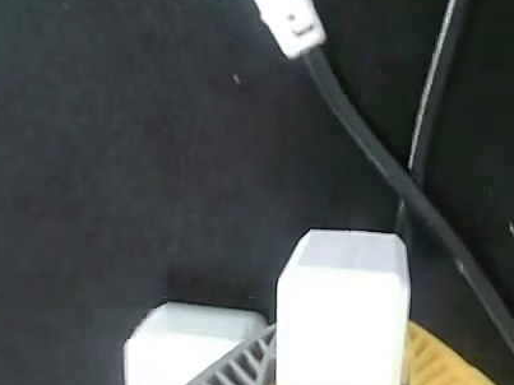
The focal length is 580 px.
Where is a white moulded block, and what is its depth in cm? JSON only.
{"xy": [343, 286], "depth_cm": 10.1}
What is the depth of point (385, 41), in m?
0.131
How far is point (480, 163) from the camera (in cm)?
14.2
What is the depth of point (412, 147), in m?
0.141
